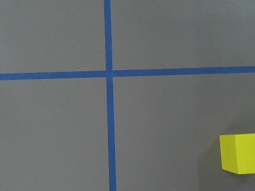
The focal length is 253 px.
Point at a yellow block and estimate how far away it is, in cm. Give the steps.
Position in the image: (248, 153)
Edges: (247, 133), (249, 173)
Span in the image = sqrt((249 - 247)**2 + (173 - 133)**2) = 40 px
True span ~ 5.1 cm
Distance = focal length * true span / span in the image = 253 * 5.1 / 40 = 32.3 cm
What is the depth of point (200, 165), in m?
0.368
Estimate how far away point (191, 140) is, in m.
0.370
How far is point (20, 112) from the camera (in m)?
0.373
